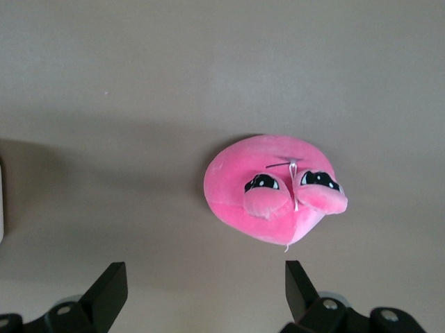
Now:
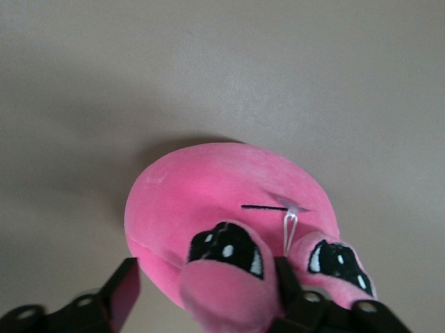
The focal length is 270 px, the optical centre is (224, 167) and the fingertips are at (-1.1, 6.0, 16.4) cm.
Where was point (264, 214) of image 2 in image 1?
[278, 168]
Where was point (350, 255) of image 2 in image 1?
[325, 175]
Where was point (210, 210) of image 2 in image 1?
[250, 173]
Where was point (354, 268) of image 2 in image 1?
[326, 180]
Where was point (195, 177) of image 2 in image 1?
[238, 160]
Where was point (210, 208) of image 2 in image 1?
[250, 172]
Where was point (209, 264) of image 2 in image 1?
[254, 189]
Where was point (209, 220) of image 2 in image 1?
[251, 177]
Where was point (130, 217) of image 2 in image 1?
[208, 191]
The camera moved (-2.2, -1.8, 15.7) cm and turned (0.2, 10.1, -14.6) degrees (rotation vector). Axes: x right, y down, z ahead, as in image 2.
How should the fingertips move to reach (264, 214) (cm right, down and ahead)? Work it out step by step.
Match in image 1: (278, 168)
Lens distortion: small
Corrected for the turn = (278, 168) rotated by (-0.2, -10.1, 14.6) degrees = (228, 176)
Disparity in y = 176 − 214 = -38 px
Pixels from centre = 176 − 167 = 9 px
Depth = (focal length × move down − pixels from centre × move ahead) ÷ disparity = (270 × (-1.8) − 9 × 15.7) ÷ (-38) = (-486 − 141.3) ÷ (-38) = -627.3 ÷ (-38) = 16.5 cm
Right of the camera = (x − centre x) × depth ÷ focal length = (264 − 224) × 16.5 ÷ 270 = 2.4 cm
Down from the camera = (y − centre y) × depth ÷ focal length = (214 − 167) × 16.5 ÷ 270 = 2.9 cm
From the fingertips = (right, down, depth) − fingertips = (2.4, 2.9, 16.5) − (-1.1, 6.0, 16.4) = (3.5, -3.1, 0.1) cm
Would closing now pinch that exact spot? no
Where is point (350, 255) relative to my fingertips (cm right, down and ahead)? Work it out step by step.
Match in image 1: (325, 175)
Lens distortion: small
Corrected for the turn = (325, 175) rotated by (-0.2, -10.1, 14.6) degrees = (269, 194)
Disparity in x = 269 − 350 = -81 px
Pixels from centre = 269 − 224 = 45 px
Depth = (focal length × move right − pixels from centre × move ahead) ÷ disparity = (270 × (-2.2) − 45 × 15.7) ÷ (-81) = (-594 − 706.5) ÷ (-81) = -1300.5 ÷ (-81) = 16.1 cm
Right of the camera ≈ 7.6 cm
Down from the camera ≈ 5.3 cm
From the fingertips = (right, down, depth) − fingertips = (7.6, 5.3, 16.1) − (-1.1, 6.0, 16.4) = (8.7, -0.7, -0.3) cm
Would closing now pinch that exact spot? no
